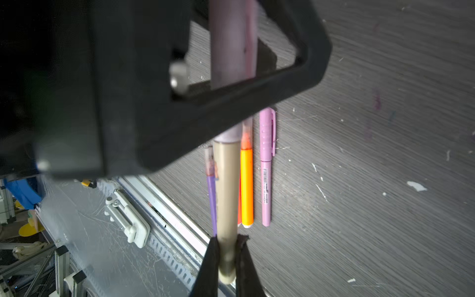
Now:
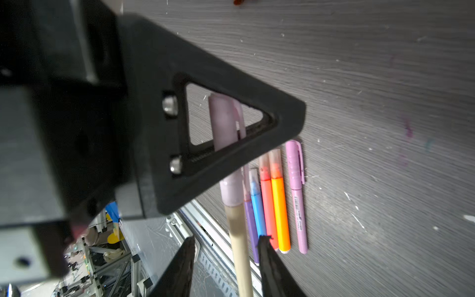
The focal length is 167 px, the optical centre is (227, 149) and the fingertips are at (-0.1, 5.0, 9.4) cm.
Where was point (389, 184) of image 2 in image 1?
[353, 155]
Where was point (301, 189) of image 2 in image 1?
[270, 161]
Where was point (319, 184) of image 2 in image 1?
[288, 155]
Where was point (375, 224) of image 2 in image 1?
[335, 193]
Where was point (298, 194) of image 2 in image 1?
[267, 166]
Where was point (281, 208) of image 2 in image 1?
[248, 181]
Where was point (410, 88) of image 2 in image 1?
[387, 60]
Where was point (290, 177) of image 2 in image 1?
[261, 148]
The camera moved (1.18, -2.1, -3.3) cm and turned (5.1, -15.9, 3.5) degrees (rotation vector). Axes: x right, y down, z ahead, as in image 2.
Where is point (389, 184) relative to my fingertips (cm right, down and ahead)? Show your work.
Same point in image 1: (353, 155)
Lens distortion: small
Corrected for the turn = (353, 155) rotated by (-5.1, 15.9, -3.5) degrees = (450, 162)
Parallax in x = 450 - 389 = 61 px
Pixels from centre = 450 - 227 = 223 px
Depth = (focal length * move right - pixels from centre * move ahead) / parallax = (167 * 1.18 - 223 * (-3.3)) / 61 = (197.06 - (-735.9)) / 61 = 932.96 / 61 = 15.3 cm
Right of the camera ≈ 14.9 cm
Down from the camera ≈ 2.9 cm
From the fingertips = (right, down, depth) - fingertips = (14.9, 2.9, 15.3) - (-0.1, 5.0, 9.4) = (15.0, -2.1, 5.9) cm
Would the fingertips close on that exact spot? no
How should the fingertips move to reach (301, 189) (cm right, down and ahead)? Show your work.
Same point in image 1: (270, 161)
Lens distortion: small
Corrected for the turn = (270, 161) rotated by (-5.1, 15.9, -3.5) degrees = (327, 174)
Parallax in x = 327 - 301 = 26 px
Pixels from centre = 327 - 227 = 100 px
Depth = (focal length * move right - pixels from centre * move ahead) / parallax = (167 * 1.18 - 100 * (-3.3)) / 26 = (197.06 - (-330)) / 26 = 527.06 / 26 = 20.3 cm
Right of the camera ≈ 9.0 cm
Down from the camera ≈ 4.6 cm
From the fingertips = (right, down, depth) - fingertips = (9.0, 4.6, 20.3) - (-0.1, 5.0, 9.4) = (9.1, -0.4, 10.9) cm
Would the fingertips close on that exact spot? no
